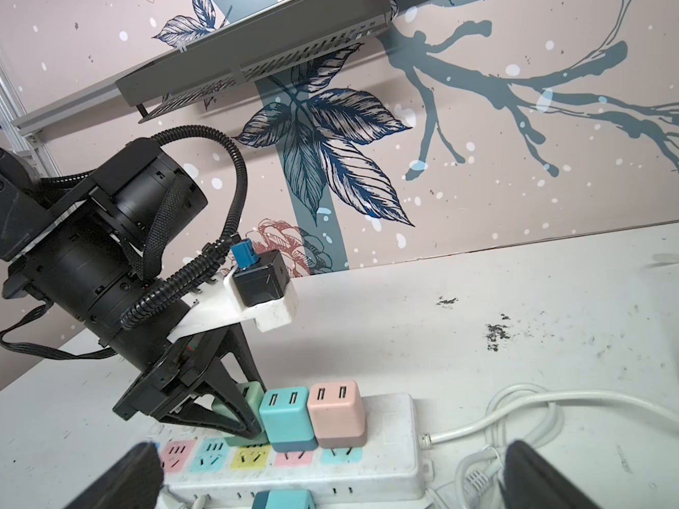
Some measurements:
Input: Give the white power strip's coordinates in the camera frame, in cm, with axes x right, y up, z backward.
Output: (3.4, -15.0, -26.2)
